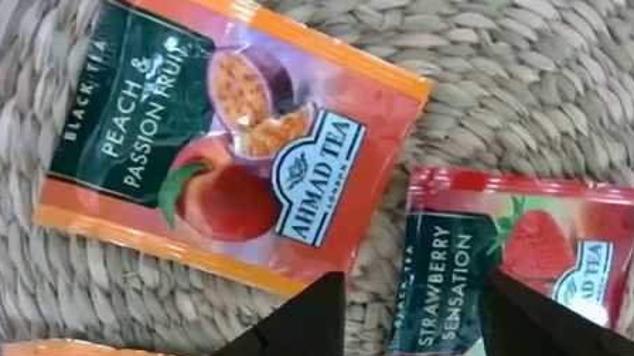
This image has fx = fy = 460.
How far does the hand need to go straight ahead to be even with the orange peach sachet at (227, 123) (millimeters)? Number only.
11
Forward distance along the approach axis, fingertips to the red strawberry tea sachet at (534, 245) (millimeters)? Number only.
22
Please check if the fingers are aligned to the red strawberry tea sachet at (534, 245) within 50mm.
yes
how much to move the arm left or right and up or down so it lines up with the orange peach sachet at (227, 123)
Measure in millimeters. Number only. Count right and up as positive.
-44, 38
